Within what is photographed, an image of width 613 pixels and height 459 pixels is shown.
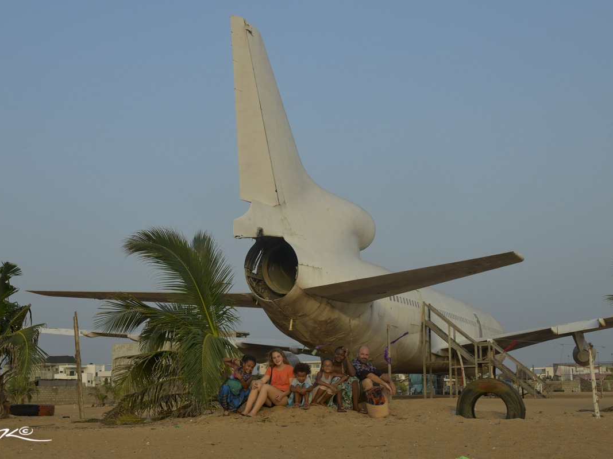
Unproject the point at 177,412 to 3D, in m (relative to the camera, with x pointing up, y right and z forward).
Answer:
(-2.66, -1.87, 10.39)

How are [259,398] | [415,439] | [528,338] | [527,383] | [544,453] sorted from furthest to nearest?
[528,338]
[527,383]
[259,398]
[415,439]
[544,453]

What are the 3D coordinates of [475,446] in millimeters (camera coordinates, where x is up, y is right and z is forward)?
(-1930, 1499, 6291)

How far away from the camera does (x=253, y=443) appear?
23.1 feet

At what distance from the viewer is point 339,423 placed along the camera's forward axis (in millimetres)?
8486

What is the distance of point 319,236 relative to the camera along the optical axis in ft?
45.6

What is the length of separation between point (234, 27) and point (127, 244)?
4941mm

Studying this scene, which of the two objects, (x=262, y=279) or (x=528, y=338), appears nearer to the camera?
(x=262, y=279)

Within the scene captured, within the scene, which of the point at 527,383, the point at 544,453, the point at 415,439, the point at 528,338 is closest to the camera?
the point at 544,453

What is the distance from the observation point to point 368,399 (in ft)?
30.2

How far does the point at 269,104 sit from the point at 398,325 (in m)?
6.93

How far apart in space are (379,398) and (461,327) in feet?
45.0

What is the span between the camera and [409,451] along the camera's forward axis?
615cm

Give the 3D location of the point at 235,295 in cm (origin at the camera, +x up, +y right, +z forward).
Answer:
(-126, -136, 1366)

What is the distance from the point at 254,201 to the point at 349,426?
18.4 ft

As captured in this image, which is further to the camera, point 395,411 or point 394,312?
point 394,312

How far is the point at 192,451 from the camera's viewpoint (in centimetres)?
647

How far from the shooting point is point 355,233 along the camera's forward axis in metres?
15.4

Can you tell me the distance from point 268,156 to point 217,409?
16.4 ft

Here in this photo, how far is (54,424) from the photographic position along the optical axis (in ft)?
34.4

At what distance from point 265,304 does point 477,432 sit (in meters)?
6.64

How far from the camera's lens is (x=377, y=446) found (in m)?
6.56

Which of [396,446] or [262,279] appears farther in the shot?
[262,279]
